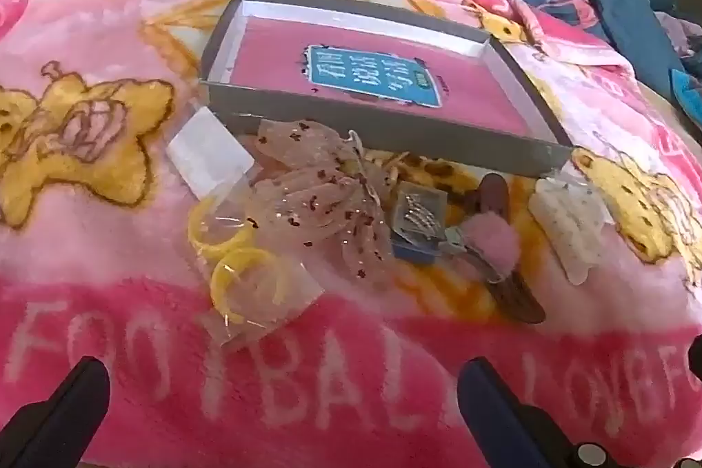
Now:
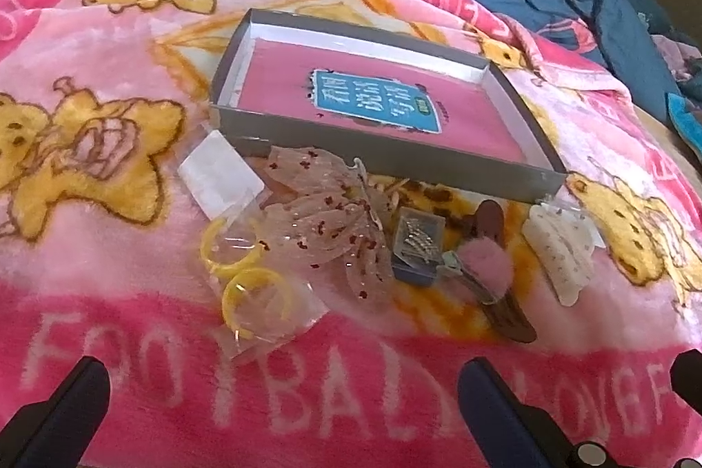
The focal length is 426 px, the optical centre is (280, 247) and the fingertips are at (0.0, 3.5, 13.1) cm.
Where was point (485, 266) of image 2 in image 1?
[491, 242]
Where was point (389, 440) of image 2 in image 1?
[391, 430]
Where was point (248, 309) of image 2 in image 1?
[238, 292]
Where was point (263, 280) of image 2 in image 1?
[253, 260]
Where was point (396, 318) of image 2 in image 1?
[397, 298]
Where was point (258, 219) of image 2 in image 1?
[248, 197]
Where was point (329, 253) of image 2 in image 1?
[323, 230]
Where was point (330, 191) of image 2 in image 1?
[323, 165]
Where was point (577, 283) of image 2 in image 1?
[587, 261]
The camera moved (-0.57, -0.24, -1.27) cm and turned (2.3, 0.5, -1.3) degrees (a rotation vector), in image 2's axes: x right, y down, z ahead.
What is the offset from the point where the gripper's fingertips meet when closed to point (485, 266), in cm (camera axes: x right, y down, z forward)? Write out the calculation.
Same point in image 1: (491, 242)
Lens distortion: too large to triangulate
Depth by eye ≈ 23.0 cm
Right of the camera ≈ 12.1 cm
Down from the camera ≈ 1.1 cm
From the fingertips = (right, down, depth) - fingertips = (12.1, 1.1, 23.0) - (0.0, 3.5, 13.1) = (12.1, -2.4, 9.9) cm
Between the fingers? no
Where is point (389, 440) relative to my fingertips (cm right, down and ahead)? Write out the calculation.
Same point in image 1: (391, 430)
Lens distortion: too large to triangulate
Depth by eye ≈ 18.4 cm
Right of the camera ≈ 5.2 cm
Down from the camera ≈ 9.3 cm
From the fingertips = (right, down, depth) - fingertips = (5.2, 9.3, 18.4) - (0.0, 3.5, 13.1) = (5.2, 5.8, 5.3) cm
Between the fingers? no
